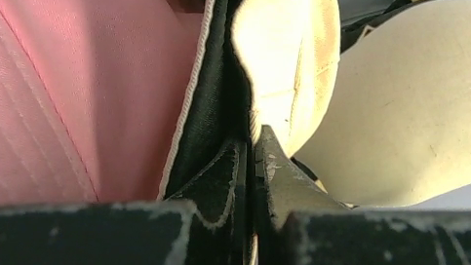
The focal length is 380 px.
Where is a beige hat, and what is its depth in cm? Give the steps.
Position in the image: (445, 96)
Opposite edges: (391, 20), (455, 187)
Size in the image = √((455 − 391)² + (187 − 20)²) = 179 px
Physical size ≈ 16.3 cm
Distance = focal length × physical size / size in the image = 380 × 16.3 / 179 = 34.6 cm
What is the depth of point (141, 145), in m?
0.125
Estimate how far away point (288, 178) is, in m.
0.090
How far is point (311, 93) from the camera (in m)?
0.170
